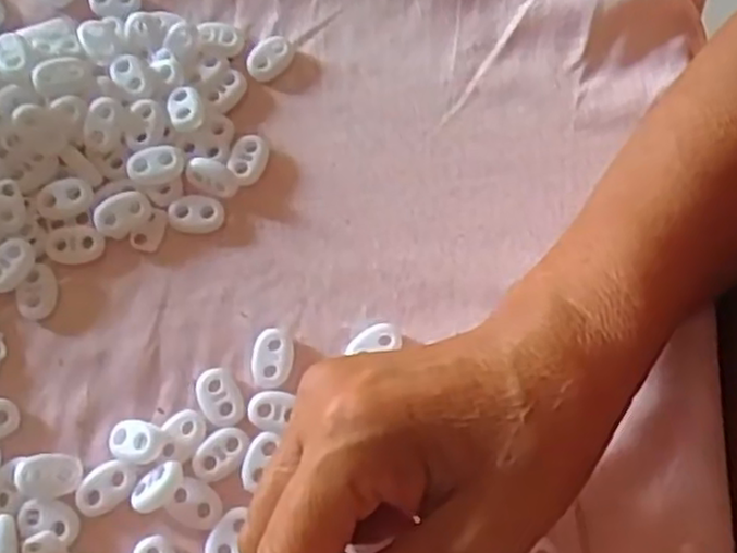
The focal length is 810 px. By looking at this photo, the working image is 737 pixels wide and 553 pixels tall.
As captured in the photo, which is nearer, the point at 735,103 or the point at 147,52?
the point at 735,103

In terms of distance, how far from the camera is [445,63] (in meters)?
0.351

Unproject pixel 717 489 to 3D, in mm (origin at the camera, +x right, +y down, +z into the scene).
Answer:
(129, 79, 296)

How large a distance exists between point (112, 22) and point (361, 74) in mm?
110

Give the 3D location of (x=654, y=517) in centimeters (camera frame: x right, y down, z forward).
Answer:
(10.5, 8.8, 29.4)

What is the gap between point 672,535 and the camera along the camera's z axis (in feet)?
0.959

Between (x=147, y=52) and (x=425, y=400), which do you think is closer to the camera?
(x=425, y=400)

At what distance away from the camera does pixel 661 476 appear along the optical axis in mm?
297

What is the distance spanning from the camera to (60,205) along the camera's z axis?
1.058 ft

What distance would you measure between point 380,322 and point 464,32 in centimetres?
13.8

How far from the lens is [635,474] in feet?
0.975

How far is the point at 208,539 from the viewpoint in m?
0.289

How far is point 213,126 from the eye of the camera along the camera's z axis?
1.109 feet

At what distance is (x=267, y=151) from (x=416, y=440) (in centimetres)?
16.5

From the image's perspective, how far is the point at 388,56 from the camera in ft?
1.167

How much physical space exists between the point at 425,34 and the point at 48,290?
7.57 inches

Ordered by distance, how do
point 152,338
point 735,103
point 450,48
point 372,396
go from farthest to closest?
point 450,48 > point 152,338 > point 735,103 > point 372,396

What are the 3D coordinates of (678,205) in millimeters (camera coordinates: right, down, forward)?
(102, -23, 262)

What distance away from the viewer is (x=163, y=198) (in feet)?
1.084

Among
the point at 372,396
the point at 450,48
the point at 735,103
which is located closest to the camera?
the point at 372,396

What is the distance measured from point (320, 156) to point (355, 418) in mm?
156

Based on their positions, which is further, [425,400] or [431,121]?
[431,121]

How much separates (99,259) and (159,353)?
0.046 meters
